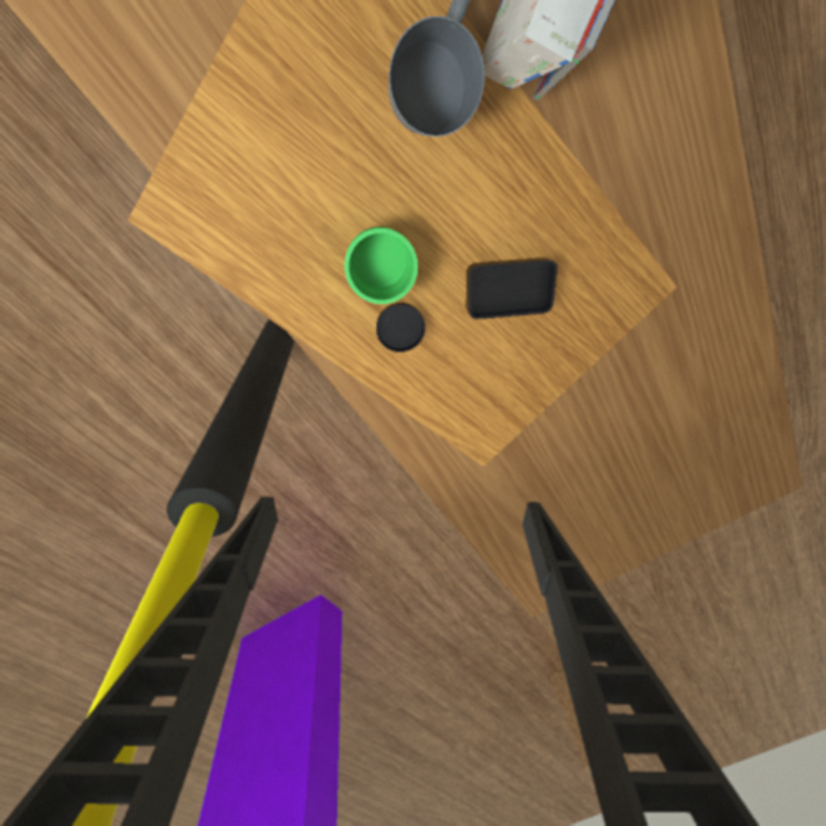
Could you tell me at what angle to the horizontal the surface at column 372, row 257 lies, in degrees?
0 degrees

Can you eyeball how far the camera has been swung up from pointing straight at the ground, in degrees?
31 degrees

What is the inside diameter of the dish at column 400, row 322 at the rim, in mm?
55mm

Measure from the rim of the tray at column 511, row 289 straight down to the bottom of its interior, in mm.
13mm

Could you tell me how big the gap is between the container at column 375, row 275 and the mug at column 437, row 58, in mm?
82mm

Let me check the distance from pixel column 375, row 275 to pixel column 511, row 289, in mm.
157mm

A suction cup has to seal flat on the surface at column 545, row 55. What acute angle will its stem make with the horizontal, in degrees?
1 degree

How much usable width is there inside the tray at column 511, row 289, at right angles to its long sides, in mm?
54mm

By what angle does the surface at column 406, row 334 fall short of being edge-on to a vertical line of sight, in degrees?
90 degrees

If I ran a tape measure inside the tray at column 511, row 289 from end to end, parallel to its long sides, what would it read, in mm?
93mm

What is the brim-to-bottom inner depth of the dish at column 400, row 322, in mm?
8mm

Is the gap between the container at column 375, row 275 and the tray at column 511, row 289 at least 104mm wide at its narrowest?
no

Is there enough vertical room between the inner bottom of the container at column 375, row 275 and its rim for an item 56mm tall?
no

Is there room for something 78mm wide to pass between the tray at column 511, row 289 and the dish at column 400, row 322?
no

